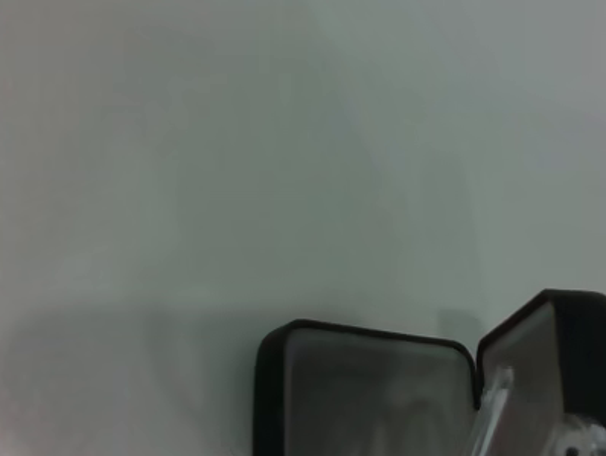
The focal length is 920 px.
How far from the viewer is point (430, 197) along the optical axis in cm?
28.4

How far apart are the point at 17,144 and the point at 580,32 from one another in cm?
21.6

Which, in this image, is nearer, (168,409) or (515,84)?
(168,409)

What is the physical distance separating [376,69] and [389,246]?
0.192 feet

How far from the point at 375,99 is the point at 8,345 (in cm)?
13.5

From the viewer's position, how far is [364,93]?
0.285 meters

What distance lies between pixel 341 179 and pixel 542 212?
7.6 cm

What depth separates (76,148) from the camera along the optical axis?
0.775 ft

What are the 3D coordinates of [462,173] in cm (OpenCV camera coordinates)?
(5.1, -1.7, 29.3)

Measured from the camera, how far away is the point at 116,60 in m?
0.248

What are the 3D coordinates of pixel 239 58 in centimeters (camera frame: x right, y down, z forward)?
(-1.8, -4.9, 26.7)

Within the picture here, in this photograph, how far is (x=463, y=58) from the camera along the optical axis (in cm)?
31.0

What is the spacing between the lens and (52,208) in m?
0.228

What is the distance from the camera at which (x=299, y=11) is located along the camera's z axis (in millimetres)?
282

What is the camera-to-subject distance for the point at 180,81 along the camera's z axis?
0.256 m

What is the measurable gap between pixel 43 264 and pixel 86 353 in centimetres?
2.4

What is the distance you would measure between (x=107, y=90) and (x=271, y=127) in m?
0.048

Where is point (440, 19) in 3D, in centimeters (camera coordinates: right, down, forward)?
(4.6, -7.0, 31.0)

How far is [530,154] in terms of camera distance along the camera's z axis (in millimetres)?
311
